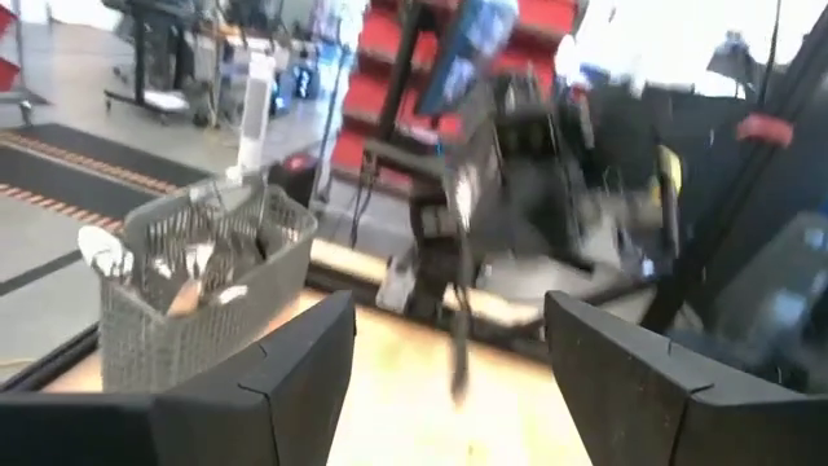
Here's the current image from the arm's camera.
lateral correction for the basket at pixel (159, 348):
left
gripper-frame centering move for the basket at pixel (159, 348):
259 mm left, 182 mm down
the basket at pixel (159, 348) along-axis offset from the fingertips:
241 mm
